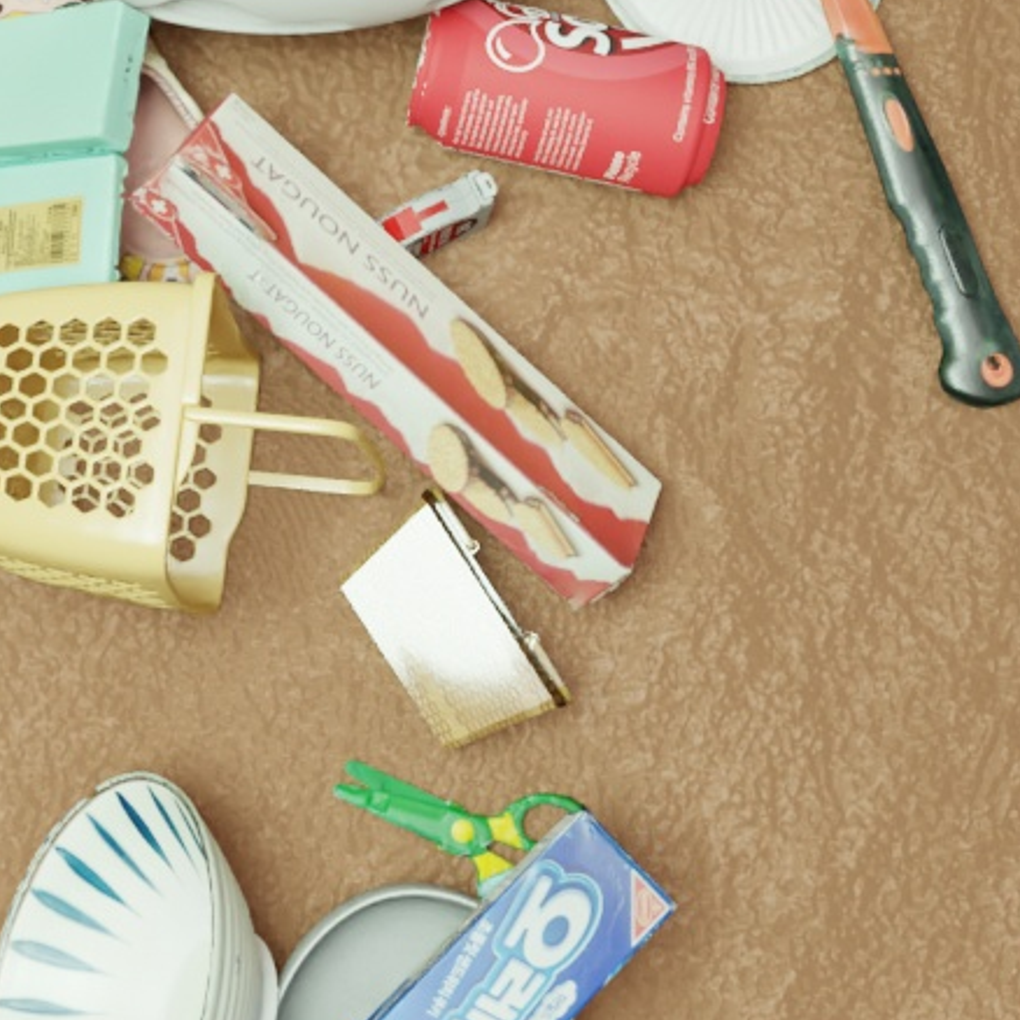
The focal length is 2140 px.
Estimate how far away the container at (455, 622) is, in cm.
96.6
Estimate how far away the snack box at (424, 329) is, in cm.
95.5
